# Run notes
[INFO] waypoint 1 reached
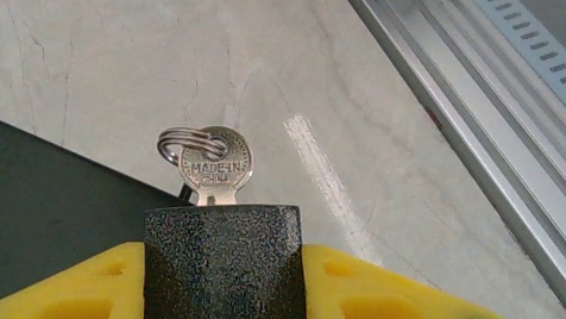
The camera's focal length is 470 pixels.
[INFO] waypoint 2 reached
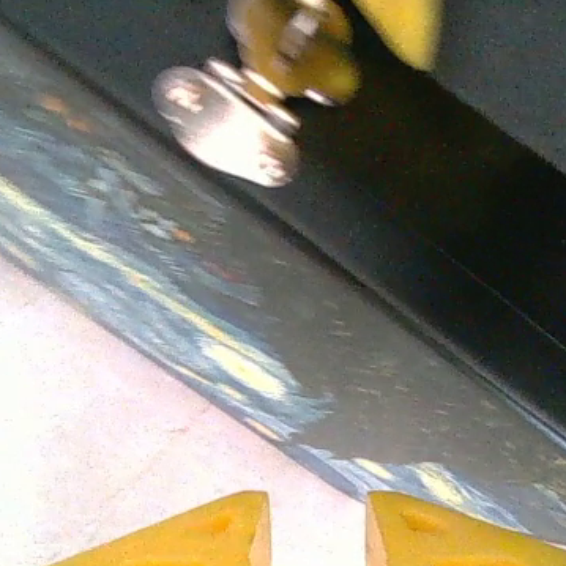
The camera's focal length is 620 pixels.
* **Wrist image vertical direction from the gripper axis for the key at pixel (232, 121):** up
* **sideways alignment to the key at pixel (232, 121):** left: 13 mm
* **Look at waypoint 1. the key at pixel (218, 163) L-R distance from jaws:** left: 2 mm
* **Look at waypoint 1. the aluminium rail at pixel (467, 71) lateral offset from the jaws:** right: 187 mm
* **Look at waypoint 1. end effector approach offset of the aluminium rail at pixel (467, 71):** 259 mm
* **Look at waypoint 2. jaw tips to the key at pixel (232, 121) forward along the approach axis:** 28 mm
